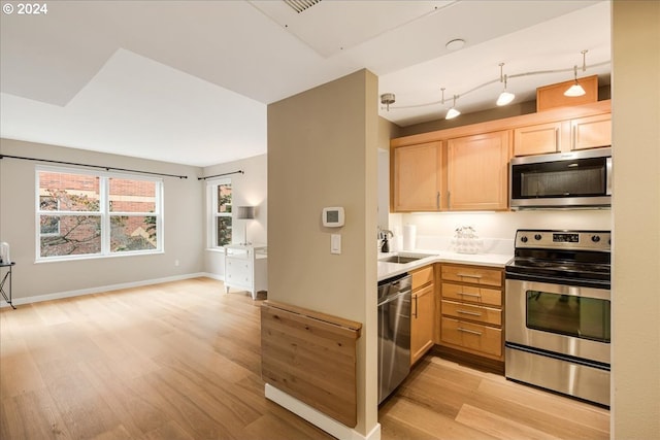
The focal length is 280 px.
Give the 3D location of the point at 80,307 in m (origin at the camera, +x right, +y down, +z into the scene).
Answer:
(-3.85, 1.35, 4.39)

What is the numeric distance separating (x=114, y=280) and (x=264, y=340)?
492cm

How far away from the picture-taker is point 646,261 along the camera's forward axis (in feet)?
3.31

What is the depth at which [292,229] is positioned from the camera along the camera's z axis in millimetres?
2076

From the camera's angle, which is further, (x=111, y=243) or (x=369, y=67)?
(x=111, y=243)

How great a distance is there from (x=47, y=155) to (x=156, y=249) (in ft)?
7.91

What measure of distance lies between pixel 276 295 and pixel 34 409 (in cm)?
191

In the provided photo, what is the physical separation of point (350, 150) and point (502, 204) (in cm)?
190

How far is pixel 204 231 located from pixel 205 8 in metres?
6.20

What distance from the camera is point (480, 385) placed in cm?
233

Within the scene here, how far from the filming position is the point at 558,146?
2.51 m

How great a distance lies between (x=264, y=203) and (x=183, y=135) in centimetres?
182

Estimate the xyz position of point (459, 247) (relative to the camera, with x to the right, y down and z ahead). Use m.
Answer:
(1.45, 0.31, 3.19)

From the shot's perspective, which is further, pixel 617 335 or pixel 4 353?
pixel 4 353

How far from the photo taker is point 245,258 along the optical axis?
198 inches

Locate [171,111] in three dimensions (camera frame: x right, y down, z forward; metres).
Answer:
(-1.81, -1.24, 3.25)

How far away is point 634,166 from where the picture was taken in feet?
3.35

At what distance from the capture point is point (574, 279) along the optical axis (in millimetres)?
2145

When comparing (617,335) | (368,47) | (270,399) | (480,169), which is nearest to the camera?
(617,335)

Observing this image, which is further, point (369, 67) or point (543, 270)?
point (543, 270)

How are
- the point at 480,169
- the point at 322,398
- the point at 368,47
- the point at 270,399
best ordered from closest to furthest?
the point at 368,47, the point at 322,398, the point at 270,399, the point at 480,169

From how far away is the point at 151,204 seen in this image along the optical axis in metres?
6.06

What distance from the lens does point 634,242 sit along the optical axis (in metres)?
1.03
